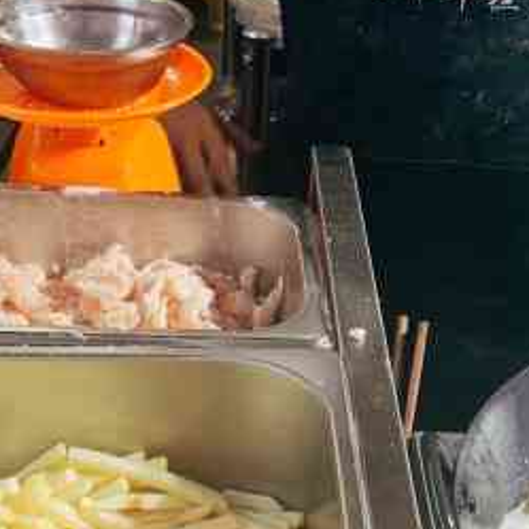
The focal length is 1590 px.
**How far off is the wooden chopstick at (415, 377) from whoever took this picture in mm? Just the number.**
990

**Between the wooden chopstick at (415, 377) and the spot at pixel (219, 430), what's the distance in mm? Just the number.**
173

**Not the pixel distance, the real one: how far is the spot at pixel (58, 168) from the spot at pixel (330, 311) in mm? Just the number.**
200

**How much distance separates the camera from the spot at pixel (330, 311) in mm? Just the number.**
882

